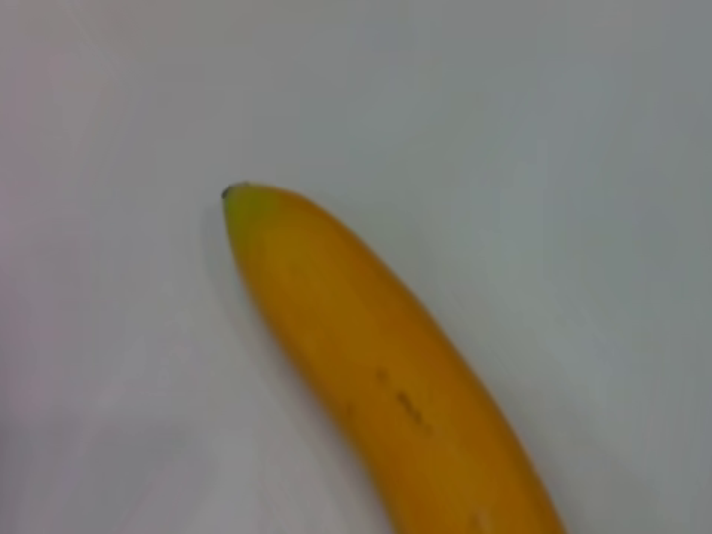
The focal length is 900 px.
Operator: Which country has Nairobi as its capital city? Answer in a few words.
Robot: Kenya, in East Africa
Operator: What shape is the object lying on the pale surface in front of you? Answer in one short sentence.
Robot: It is long and slightly curved, narrowing to a blunt tip.
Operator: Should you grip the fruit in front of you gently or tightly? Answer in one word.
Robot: Gently
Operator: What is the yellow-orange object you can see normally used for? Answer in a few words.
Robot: Eating as a fruit
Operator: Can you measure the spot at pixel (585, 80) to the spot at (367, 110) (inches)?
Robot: 2.9
